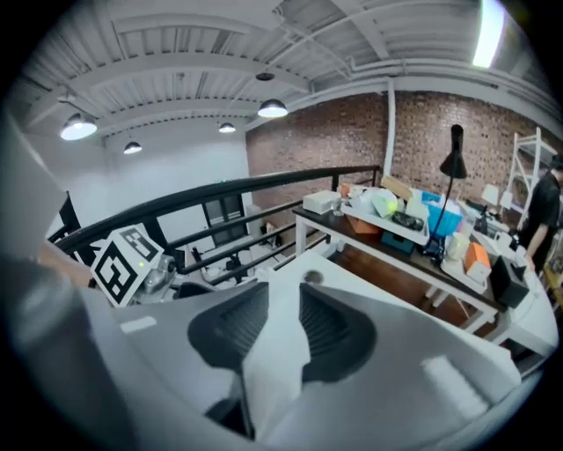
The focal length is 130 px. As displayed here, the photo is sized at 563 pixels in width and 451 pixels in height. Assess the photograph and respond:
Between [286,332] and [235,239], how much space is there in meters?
6.260

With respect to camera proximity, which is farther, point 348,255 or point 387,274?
point 348,255

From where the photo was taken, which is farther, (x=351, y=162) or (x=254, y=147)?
(x=254, y=147)

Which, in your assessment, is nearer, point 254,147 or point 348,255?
point 348,255

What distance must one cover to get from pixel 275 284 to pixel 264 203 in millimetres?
5620

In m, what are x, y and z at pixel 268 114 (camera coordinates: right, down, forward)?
(-0.261, -1.948, 2.086)

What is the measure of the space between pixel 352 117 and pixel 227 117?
16.326 ft

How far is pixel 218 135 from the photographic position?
4602 mm

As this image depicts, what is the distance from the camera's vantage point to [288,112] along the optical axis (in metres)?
3.199

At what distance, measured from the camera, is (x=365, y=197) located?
52.0 cm

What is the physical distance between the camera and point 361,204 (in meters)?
0.517

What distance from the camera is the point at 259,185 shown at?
72.0 cm

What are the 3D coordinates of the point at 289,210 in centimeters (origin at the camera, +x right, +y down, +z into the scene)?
(24.3, -32.9, 451.1)

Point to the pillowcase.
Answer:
(273,370)

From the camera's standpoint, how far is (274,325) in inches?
9.61

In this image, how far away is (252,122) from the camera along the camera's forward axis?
4.496 m

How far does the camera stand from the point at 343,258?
4.752 ft

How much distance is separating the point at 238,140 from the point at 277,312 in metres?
6.541
